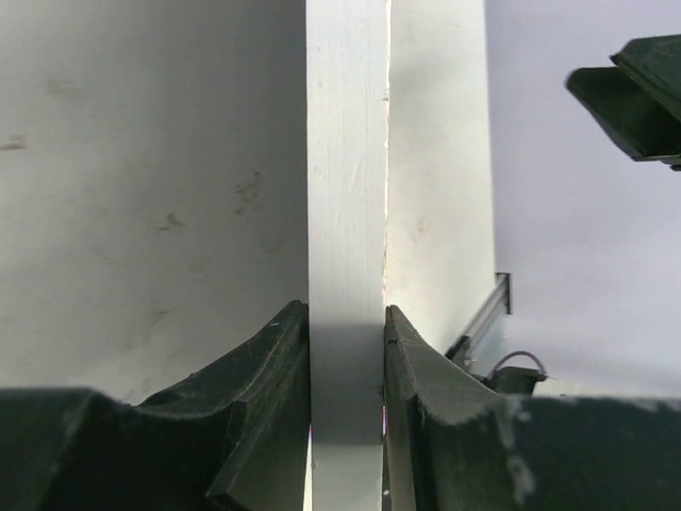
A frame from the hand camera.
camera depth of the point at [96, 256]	26.9 centimetres.
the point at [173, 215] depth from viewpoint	30.5 centimetres.
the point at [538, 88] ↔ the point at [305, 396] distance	74.4 centimetres.
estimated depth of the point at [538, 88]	71.7 centimetres.
